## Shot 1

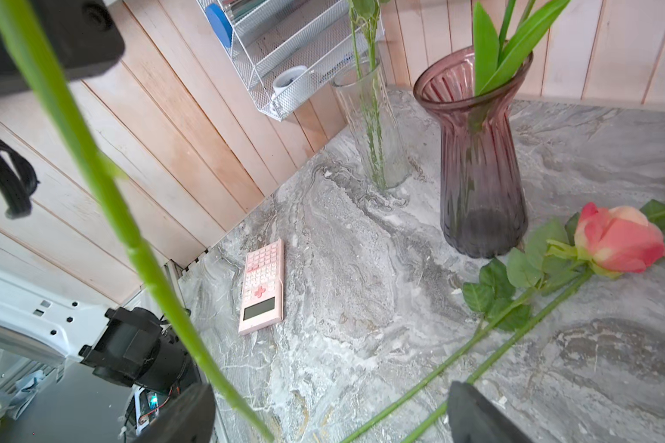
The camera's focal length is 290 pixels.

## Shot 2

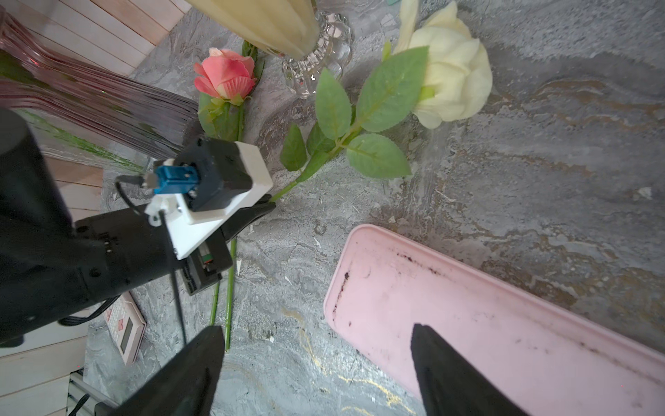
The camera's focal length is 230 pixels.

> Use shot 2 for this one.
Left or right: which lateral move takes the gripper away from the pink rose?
right
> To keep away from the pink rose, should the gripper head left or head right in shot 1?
left
